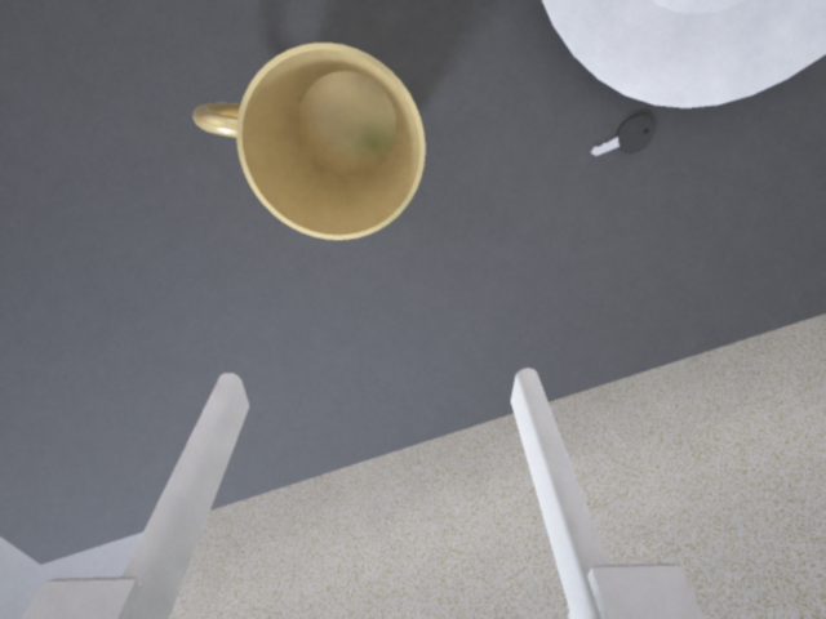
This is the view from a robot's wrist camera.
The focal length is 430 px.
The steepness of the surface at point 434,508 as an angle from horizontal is 90 degrees.
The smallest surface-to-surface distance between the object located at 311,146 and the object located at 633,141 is 0.146 m.
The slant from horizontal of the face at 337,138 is 0 degrees.
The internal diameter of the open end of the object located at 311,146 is 0.086 m.
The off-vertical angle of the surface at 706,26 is 73 degrees.
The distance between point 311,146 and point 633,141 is 0.240 m.
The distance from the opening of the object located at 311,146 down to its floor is 0.111 m.
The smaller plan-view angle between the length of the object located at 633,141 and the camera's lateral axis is 22 degrees.
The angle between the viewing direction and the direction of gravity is 29 degrees.
